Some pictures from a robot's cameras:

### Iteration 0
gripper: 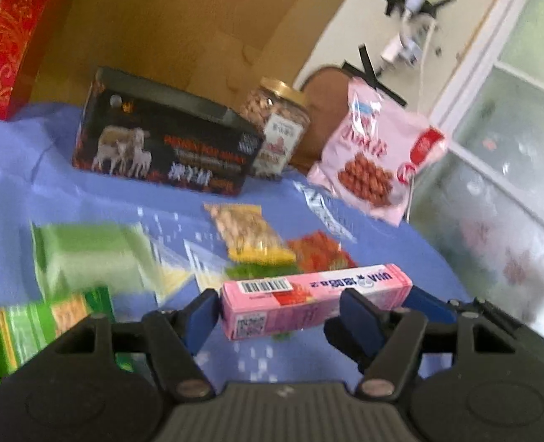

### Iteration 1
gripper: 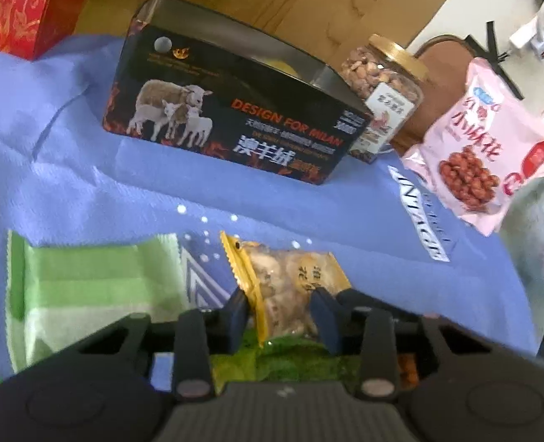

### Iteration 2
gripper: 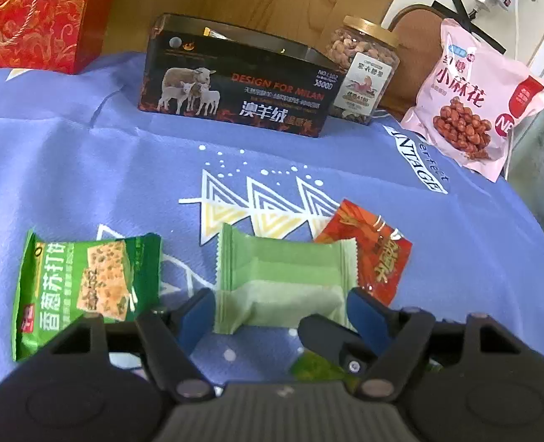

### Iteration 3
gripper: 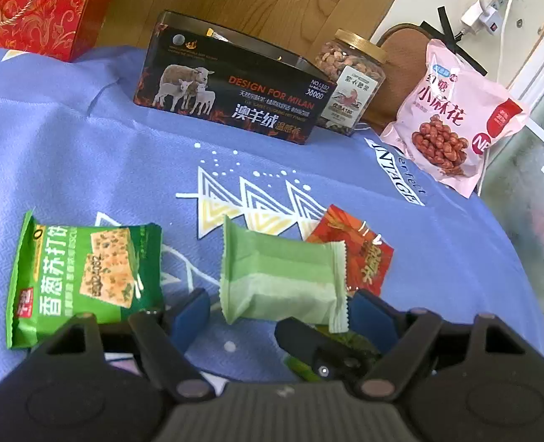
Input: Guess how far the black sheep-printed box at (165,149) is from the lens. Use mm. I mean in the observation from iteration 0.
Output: about 299 mm
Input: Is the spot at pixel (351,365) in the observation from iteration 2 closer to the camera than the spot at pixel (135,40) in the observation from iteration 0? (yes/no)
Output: yes
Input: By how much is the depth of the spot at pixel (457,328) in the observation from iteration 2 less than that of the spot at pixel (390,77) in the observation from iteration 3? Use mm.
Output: 431 mm
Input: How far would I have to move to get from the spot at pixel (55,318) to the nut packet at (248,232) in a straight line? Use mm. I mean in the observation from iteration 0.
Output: about 189 mm
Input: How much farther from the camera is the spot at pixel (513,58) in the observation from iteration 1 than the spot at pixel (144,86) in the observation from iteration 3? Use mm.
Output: 120 mm
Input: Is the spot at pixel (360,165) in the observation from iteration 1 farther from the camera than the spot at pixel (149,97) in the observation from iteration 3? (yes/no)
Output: yes
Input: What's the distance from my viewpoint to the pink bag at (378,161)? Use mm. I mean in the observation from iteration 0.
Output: about 569 mm
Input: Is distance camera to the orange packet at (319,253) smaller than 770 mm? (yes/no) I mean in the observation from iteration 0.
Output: yes
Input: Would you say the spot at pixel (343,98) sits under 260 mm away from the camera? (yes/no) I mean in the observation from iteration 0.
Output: no
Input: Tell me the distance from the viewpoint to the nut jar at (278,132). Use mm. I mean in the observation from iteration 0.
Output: about 471 mm
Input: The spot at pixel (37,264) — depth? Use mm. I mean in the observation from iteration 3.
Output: about 113 mm
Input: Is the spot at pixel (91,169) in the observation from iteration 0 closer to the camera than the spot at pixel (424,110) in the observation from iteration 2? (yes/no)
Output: yes
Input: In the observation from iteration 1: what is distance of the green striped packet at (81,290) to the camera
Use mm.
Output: about 107 mm
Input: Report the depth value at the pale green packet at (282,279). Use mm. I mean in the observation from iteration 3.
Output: about 167 mm
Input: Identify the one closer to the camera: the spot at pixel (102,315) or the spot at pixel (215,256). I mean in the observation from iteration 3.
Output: the spot at pixel (102,315)
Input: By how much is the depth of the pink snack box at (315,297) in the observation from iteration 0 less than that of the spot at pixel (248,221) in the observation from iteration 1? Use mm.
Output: 57 mm
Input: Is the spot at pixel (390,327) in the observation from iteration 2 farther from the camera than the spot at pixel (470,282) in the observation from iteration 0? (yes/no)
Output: no
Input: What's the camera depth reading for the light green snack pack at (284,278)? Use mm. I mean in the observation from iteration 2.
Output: about 163 mm
